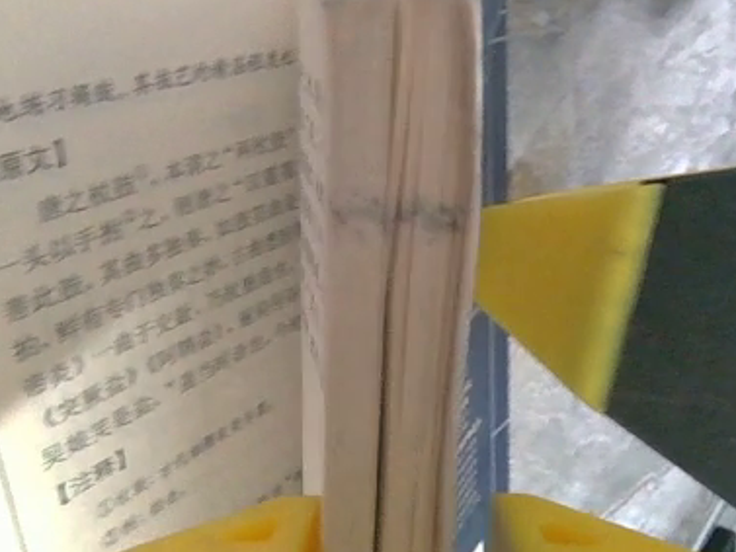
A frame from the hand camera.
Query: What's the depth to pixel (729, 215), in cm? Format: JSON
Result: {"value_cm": 9.6}
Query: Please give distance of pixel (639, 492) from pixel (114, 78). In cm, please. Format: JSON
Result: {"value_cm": 27.6}
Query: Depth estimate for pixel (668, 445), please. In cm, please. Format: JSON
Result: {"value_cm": 10.3}
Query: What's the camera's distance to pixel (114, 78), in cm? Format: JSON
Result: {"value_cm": 11.0}
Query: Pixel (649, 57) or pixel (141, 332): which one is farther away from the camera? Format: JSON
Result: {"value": "pixel (649, 57)"}
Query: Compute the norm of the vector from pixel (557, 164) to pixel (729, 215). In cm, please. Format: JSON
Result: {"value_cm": 11.4}
